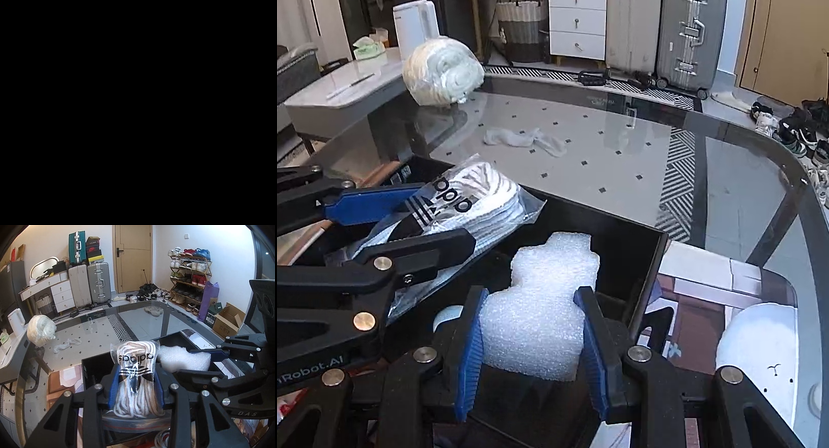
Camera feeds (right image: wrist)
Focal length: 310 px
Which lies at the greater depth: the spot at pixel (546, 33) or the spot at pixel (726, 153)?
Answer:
spot at pixel (546, 33)
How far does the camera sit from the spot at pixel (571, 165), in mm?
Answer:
328
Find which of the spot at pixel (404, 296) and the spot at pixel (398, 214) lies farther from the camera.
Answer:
spot at pixel (398, 214)
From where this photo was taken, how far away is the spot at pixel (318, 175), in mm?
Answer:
133
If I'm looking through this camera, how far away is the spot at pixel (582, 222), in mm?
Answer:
164
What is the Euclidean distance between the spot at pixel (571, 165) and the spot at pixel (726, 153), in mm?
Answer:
218
